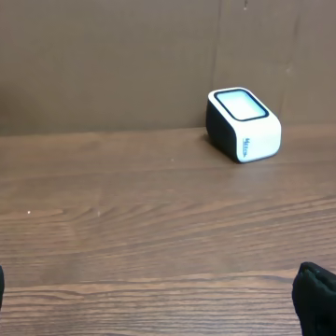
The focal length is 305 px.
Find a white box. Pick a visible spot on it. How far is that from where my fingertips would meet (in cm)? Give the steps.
Where the fingertips would meet: pixel (141, 276), depth ≈ 9.5 cm
White box: pixel (243, 125), depth ≈ 47.2 cm
Forward = object depth - fingertip depth = 47.2 - 9.5 = 37.7 cm
Right of the fingertips ≈ 15.4 cm
Down from the fingertips ≈ -10.1 cm
Straight-line distance = sqrt(forward^2 + right^2 + down^2) = sqrt(37.7^2 + 15.4^2 + (-10.1)^2) = 42.0 cm
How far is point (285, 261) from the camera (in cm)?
31.3
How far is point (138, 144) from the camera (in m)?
0.564
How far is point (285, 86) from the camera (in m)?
0.595
